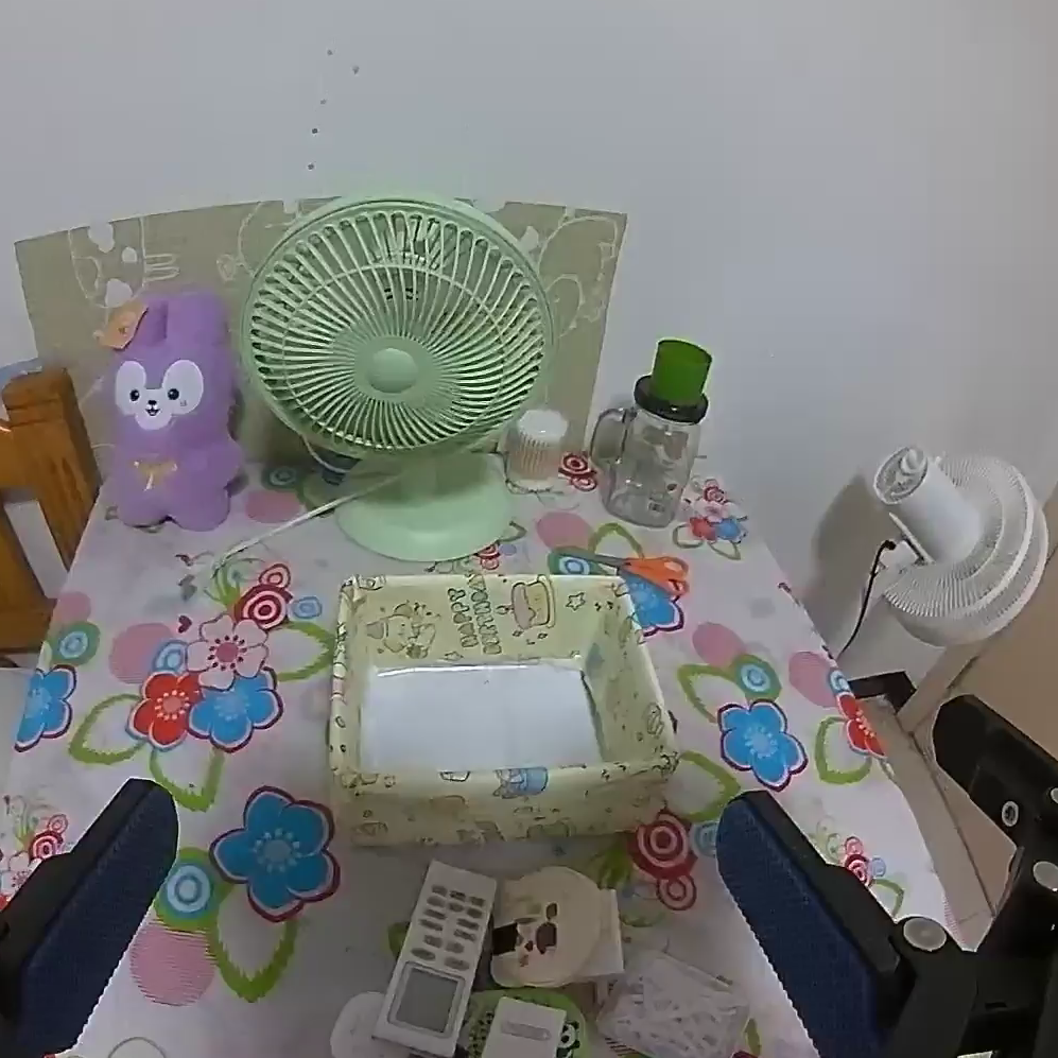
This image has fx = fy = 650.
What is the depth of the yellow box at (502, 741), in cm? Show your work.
Physical span ≈ 17.5 cm
Opposite edges: (498, 576), (505, 839)
Apparent span = √((505 - 498)² + (839 - 576)²) = 263 px
Depth = focal length · physical span / apparent span = 650 · 17.5 / 263 = 43.3 cm
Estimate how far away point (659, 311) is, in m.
0.62
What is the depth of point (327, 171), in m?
0.48
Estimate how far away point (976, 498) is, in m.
0.67
